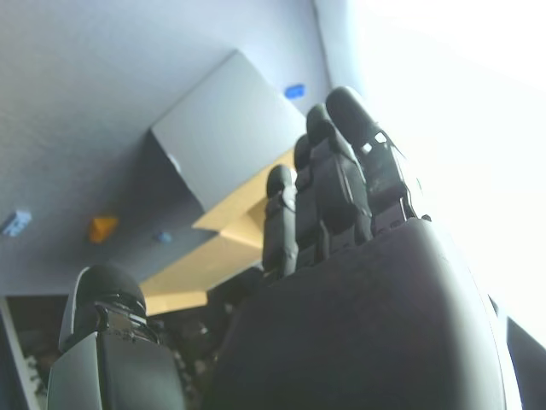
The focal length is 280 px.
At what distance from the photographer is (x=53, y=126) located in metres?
0.274

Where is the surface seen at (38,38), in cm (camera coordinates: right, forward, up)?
(-20.2, 21.6, 14.4)

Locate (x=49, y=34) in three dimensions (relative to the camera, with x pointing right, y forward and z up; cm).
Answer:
(-19.5, 21.9, 14.8)

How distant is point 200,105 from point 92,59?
0.107m

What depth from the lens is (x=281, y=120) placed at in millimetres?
294

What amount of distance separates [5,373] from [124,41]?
0.672m

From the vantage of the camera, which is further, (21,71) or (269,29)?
(269,29)

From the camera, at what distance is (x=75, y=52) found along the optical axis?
0.239 meters

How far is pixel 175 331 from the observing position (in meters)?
2.365

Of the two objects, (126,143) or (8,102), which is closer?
(8,102)

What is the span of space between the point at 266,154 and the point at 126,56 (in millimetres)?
161

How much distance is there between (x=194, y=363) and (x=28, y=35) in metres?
2.562

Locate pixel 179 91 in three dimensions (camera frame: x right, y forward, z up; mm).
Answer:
(-131, 328, 147)

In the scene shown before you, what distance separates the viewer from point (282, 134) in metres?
0.289

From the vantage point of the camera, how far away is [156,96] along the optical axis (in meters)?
0.315

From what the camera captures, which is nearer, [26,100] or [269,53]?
[26,100]

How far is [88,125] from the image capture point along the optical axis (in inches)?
11.60

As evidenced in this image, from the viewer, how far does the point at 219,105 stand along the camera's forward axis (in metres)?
0.319

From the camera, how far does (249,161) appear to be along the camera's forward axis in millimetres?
291

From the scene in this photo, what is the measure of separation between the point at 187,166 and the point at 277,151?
0.105 metres

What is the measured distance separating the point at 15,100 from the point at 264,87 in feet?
0.744
